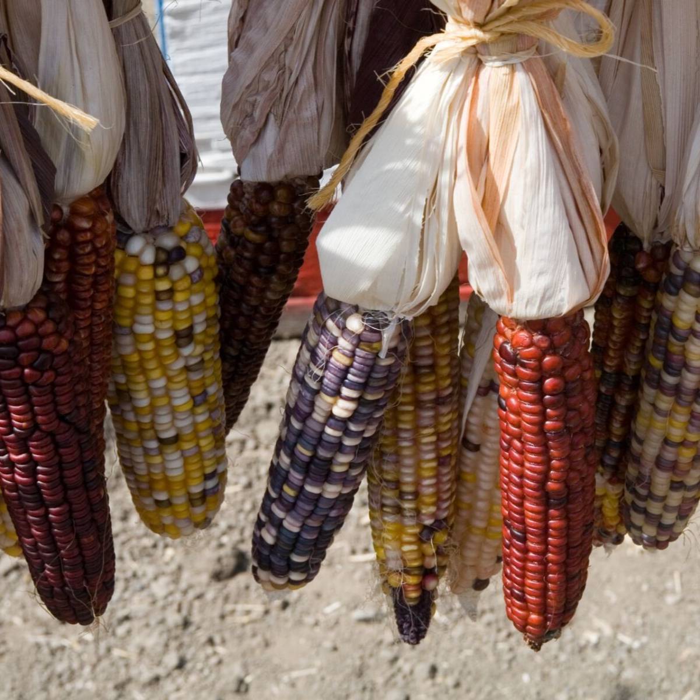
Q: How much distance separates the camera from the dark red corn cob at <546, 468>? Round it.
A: Approximately 0.62 m
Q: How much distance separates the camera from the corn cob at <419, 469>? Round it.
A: Approximately 0.68 m
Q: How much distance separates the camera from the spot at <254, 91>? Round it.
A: Approximately 0.65 m
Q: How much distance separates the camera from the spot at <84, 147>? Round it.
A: Approximately 0.59 m
